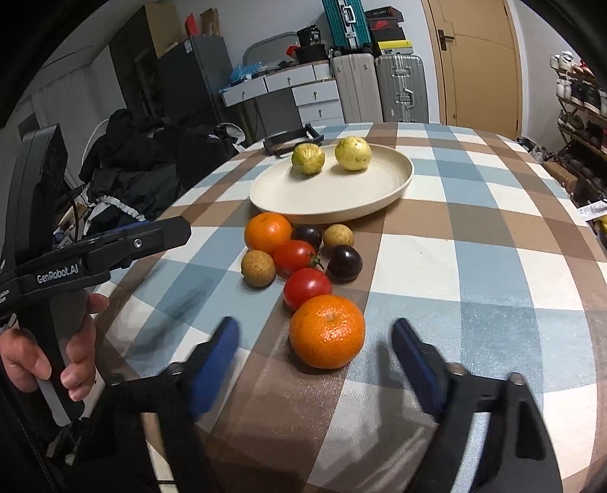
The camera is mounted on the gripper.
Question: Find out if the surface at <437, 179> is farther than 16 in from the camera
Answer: No

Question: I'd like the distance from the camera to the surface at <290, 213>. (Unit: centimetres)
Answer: ~20.1 cm

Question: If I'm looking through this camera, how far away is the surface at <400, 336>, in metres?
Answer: ~0.099 m

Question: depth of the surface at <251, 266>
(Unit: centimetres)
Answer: ~17.1 cm

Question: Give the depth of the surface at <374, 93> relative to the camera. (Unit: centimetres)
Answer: ~131.7 cm

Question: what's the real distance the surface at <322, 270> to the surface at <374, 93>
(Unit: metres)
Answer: ~1.724 m

